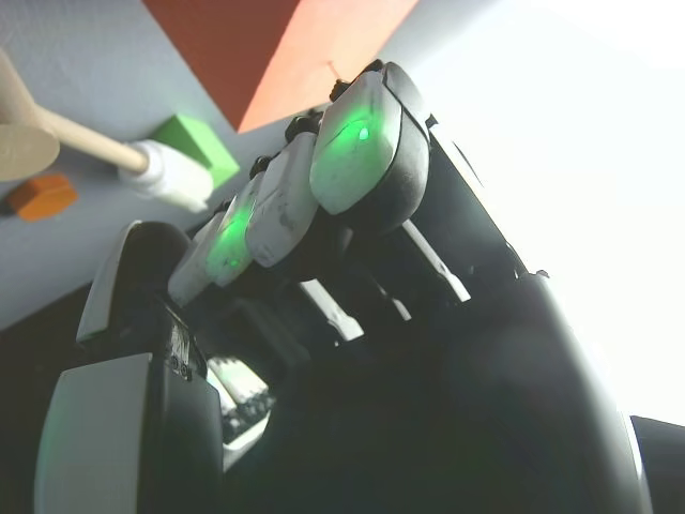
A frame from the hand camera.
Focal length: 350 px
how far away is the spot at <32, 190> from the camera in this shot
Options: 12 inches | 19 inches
12 inches
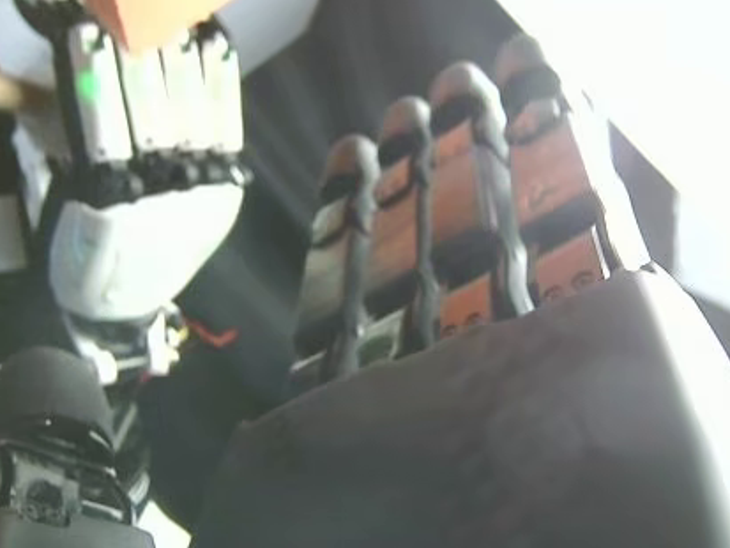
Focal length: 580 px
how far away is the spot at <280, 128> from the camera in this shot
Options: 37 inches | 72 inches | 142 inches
37 inches
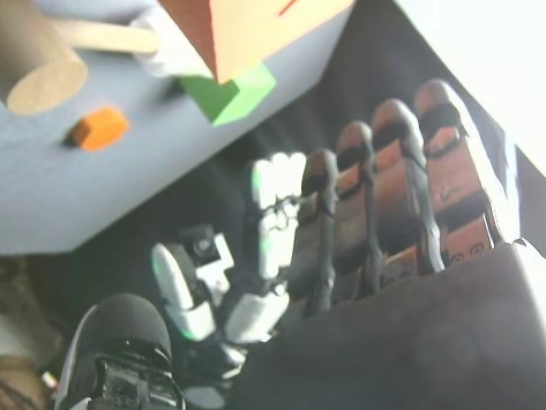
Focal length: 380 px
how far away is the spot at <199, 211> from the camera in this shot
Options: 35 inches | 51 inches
35 inches
